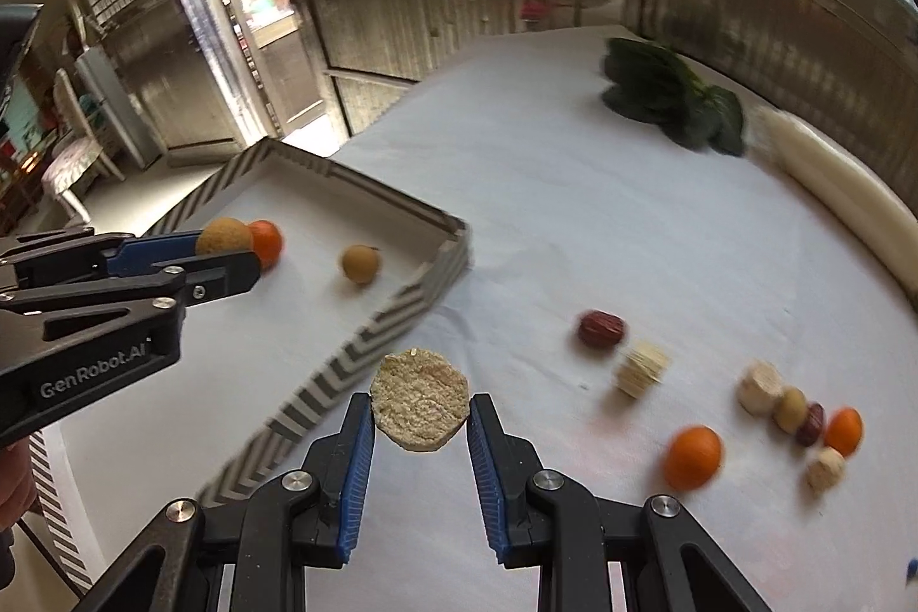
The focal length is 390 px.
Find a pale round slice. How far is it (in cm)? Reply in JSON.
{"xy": [418, 393], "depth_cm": 11.6}
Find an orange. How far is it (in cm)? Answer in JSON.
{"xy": [694, 454], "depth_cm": 13.2}
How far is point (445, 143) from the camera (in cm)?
31.7
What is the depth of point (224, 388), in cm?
21.7
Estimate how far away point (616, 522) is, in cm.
6.4
